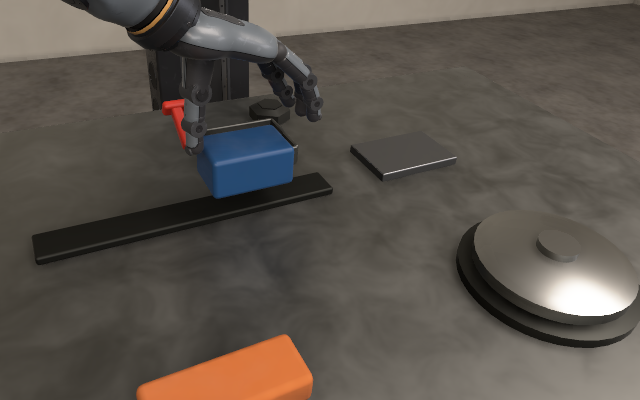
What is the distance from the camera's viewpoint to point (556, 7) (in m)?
4.66

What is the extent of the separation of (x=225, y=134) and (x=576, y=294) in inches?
14.78

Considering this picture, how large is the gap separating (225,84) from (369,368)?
923mm

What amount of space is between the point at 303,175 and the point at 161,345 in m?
0.28

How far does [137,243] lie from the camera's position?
1.763 ft

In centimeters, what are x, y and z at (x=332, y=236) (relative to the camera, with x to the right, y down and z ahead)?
(1.3, 3.9, 57.1)

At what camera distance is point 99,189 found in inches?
23.88

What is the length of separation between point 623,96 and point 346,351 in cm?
332.6

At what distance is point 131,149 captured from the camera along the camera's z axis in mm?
682

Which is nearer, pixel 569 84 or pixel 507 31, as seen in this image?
pixel 569 84

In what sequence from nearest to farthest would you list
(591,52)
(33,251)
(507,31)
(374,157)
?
1. (33,251)
2. (374,157)
3. (591,52)
4. (507,31)

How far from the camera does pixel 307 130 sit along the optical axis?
76.2 centimetres

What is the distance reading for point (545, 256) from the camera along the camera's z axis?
0.51 meters

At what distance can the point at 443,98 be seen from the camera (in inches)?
35.14

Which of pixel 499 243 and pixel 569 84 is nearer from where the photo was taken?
pixel 499 243

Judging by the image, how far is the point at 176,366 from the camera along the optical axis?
42.3 cm

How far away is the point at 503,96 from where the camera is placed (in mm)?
920

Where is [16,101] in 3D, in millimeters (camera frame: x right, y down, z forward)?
(-1424, -462, 2502)

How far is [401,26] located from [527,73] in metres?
1.04

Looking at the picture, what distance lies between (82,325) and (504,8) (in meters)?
4.60

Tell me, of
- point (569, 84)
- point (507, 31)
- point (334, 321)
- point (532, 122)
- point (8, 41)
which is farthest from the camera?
point (507, 31)

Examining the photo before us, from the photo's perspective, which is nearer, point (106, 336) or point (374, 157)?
point (106, 336)

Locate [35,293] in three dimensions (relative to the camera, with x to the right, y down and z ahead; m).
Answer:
(-0.252, 0.083, 0.473)
